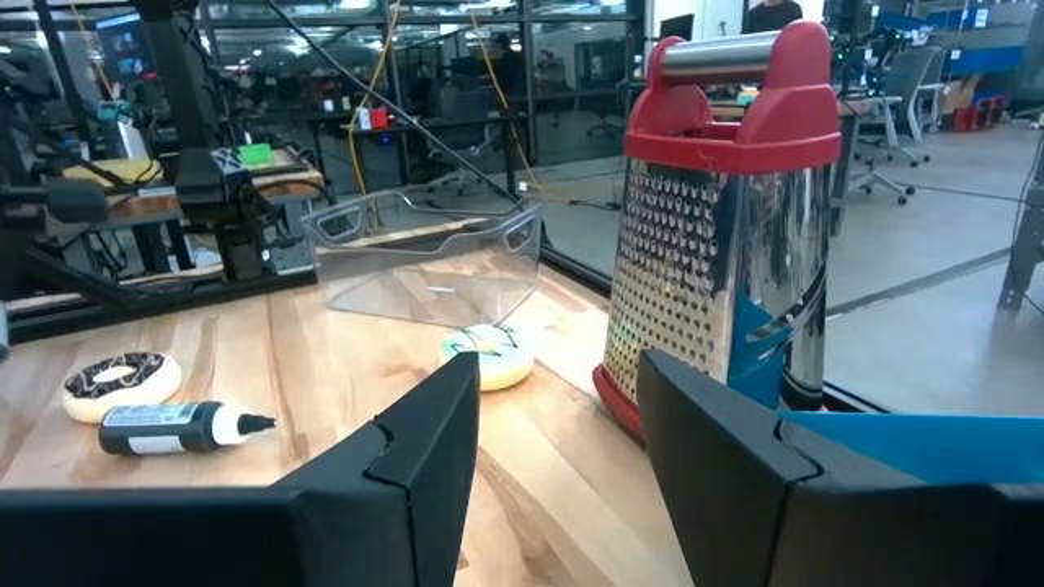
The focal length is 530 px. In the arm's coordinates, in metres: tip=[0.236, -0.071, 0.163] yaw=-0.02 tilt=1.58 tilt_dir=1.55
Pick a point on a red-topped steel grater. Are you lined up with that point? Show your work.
Red-topped steel grater: pixel (716, 229)
Going straight down, the gripper lands: below the picture
Error right in the picture ≈ 0.091 m
Error up in the picture ≈ 0.178 m
Picture right, in the arm's axes = (cos(yaw), sin(yaw)) = (cos(-0.02), sin(-0.02)) = (1.000, -0.020)
Picture up, in the arm's axes = (-sin(yaw), cos(yaw)) = (0.020, 1.000)
Move = error right · picture right + error up · picture up = 0.091 · (1.000, -0.020) + 0.178 · (0.020, 1.000) = (0.095, 0.176) m
Goal = tip + move = (0.236, -0.071) + (0.095, 0.176) = (0.331, 0.105) m
Length of the move = √(0.095² + 0.176²) = 0.200 m
Lined up (within 0.02 m)? 0.200 ≥ 0.02, so no
